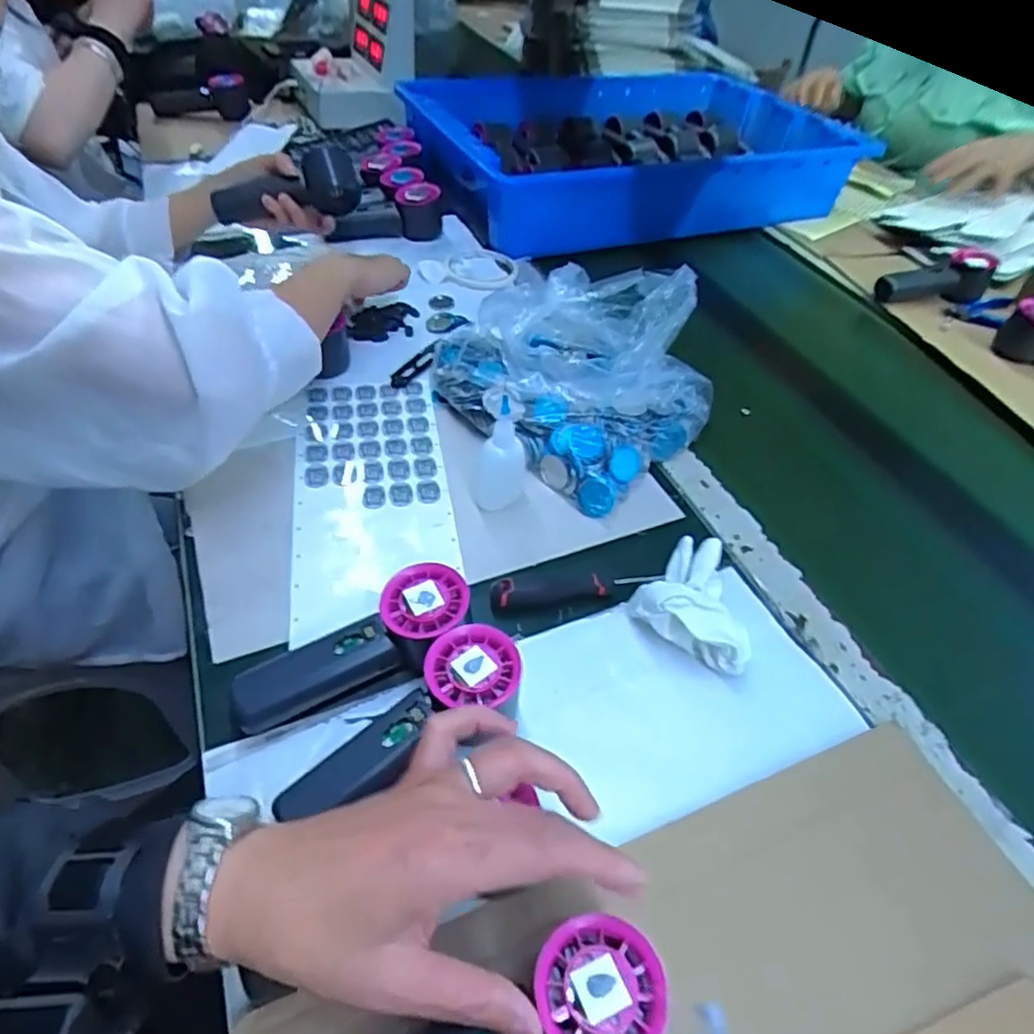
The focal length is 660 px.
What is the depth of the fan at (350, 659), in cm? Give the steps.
Opposite edges: (239, 731), (467, 584)
Real span ≈ 17.4 cm
Apparent span = √((467 − 239)² + (731 − 584)²) = 271 px
Depth = focal length × real span / apparent span = 660 × 17.4 / 271 = 42.4 cm
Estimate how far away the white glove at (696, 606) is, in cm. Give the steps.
Opposite edges: (637, 589), (747, 664)
Real span ≈ 9.6 cm
Apparent span = √((747 − 637)² + (664 − 589)²) = 133 px
Depth = focal length × real span / apparent span = 660 × 9.6 / 133 = 47.6 cm
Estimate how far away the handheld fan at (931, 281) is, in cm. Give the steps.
Opposite edges: (876, 281), (991, 280)
Real span ≈ 15.1 cm
Apparent span = √((991 − 876)² + (281 − 280)²) = 115 px
Depth = focal length × real span / apparent span = 660 × 15.1 / 115 = 86.7 cm
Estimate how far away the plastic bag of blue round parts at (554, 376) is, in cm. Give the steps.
Opposite edges: (433, 390), (712, 390)
Real span ≈ 26.1 cm
Apparent span = 712 − 433 = 279 px
Depth = focal length × real span / apparent span = 660 × 26.1 / 279 = 61.7 cm
